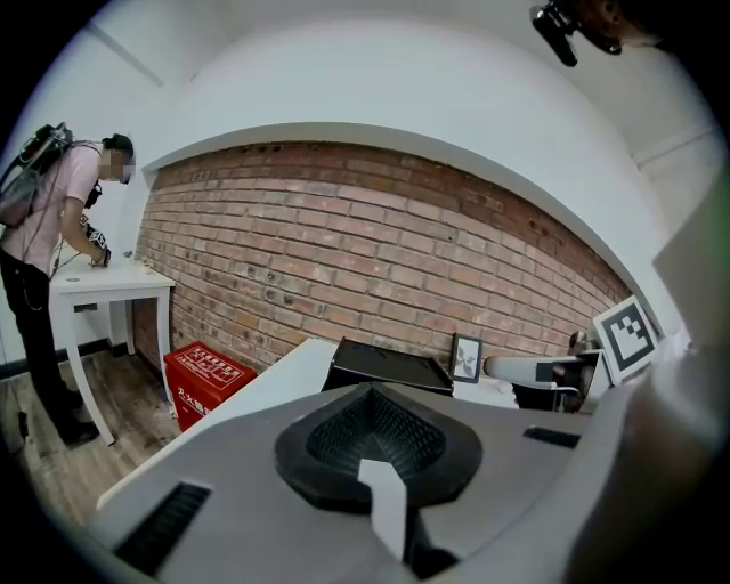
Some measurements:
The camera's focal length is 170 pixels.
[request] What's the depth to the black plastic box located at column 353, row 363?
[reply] Approximately 31.9 centimetres.
